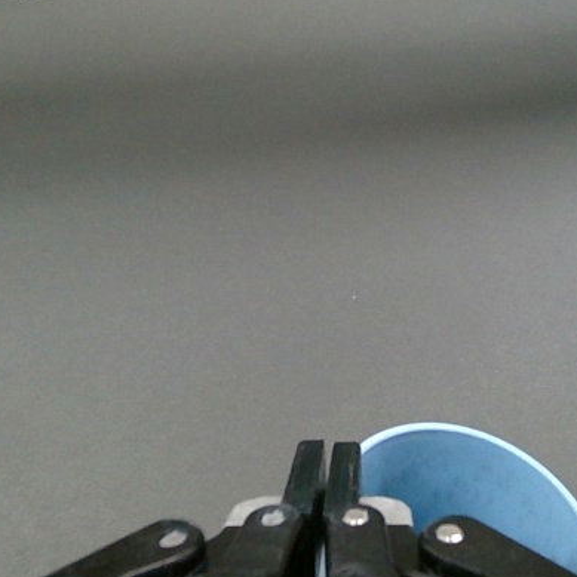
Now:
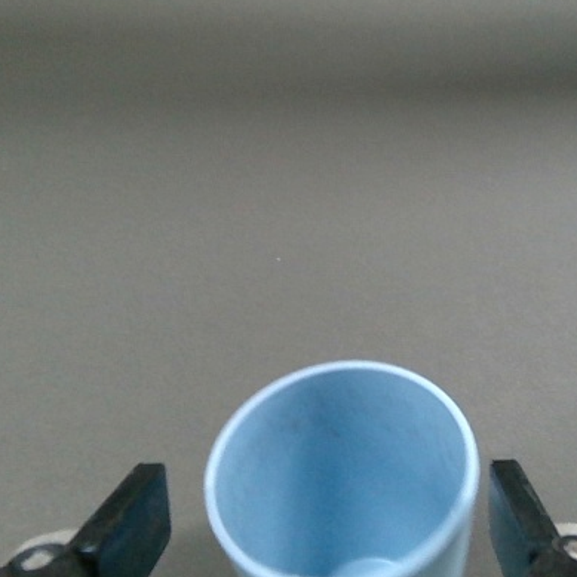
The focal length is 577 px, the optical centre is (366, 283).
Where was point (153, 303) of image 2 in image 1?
[243, 347]
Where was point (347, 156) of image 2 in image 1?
[410, 188]
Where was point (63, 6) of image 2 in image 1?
[132, 59]
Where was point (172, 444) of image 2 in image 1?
[271, 481]
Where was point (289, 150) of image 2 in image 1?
[355, 186]
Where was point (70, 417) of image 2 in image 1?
[179, 461]
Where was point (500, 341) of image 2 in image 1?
[571, 367]
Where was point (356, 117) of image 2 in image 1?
[415, 148]
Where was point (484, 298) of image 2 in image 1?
[552, 324]
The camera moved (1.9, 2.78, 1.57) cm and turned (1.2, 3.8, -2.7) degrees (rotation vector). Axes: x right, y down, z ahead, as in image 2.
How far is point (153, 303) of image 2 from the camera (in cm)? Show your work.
Match in image 1: (243, 347)
Lens distortion: small
Without the rotation = (243, 347) rotated by (-1.2, -3.8, 2.7) degrees = (199, 354)
Shift in y = 354 - 303 = 51 px
Pixels from centre = 354 - 283 = 71 px
Depth = (focal length × move down - pixels from centre × move ahead) / shift = (577 × 2.78 - 71 × 1.57) / 51 = (1604.06 - 111.47) / 51 = 1492.59 / 51 = 29.3 cm
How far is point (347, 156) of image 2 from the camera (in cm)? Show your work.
Match in image 1: (410, 188)
Lens distortion: small
Without the rotation = (410, 188) rotated by (-1.2, -3.8, 2.7) degrees = (376, 202)
Shift in y = 202 - 156 = 46 px
Pixels from centre = 202 - 283 = -81 px
Depth = (focal length × move down - pixels from centre × move ahead) / shift = (577 × 2.78 - (-81) × 1.57) / 46 = (1604.06 - (-127.17)) / 46 = 1731.23 / 46 = 37.6 cm
